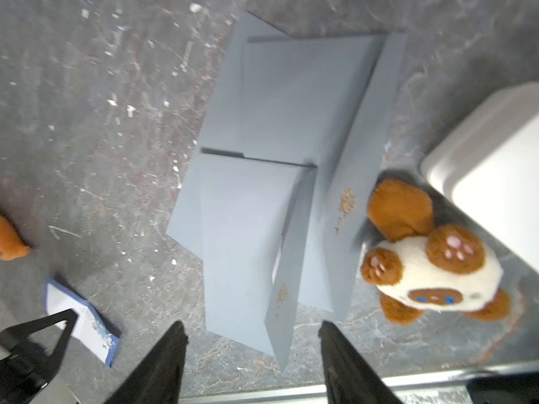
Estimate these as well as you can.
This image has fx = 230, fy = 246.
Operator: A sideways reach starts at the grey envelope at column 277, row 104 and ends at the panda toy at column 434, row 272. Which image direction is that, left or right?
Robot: right
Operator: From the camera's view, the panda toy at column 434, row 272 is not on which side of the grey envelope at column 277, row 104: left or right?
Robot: left
